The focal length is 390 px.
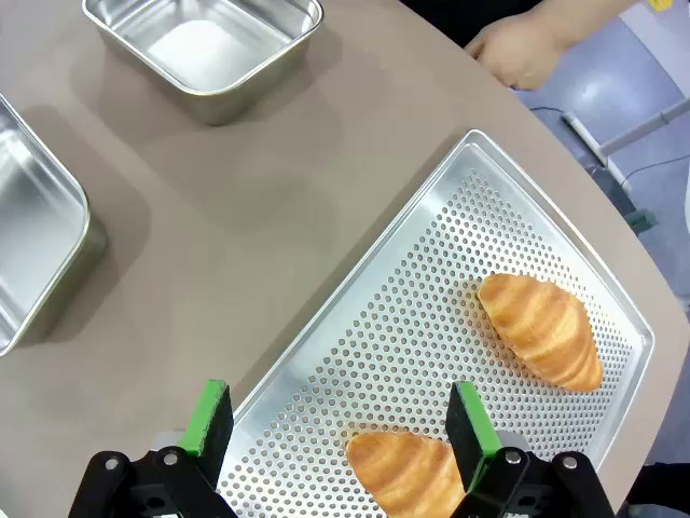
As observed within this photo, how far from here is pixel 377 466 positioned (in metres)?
0.227

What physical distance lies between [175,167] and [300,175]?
9.3 cm

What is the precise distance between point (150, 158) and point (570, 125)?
1787 millimetres

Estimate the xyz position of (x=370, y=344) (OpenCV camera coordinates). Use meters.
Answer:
(0.017, 0.054, 0.269)

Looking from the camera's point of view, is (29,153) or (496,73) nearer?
(29,153)

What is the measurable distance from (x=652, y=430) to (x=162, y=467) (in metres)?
0.487

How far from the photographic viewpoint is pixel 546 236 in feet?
1.030

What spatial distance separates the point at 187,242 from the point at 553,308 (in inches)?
10.39

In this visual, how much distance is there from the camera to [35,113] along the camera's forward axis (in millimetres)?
238

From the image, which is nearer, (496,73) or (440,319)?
(440,319)

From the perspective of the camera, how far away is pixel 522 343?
25.9 centimetres

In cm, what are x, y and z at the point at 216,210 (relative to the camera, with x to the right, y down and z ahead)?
(-9.1, -3.9, 26.1)

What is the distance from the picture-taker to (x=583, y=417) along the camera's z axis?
297mm

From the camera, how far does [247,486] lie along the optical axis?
0.777ft

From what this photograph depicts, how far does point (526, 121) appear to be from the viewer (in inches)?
13.05

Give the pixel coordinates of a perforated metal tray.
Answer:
(430, 303)

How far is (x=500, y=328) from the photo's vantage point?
26.8cm
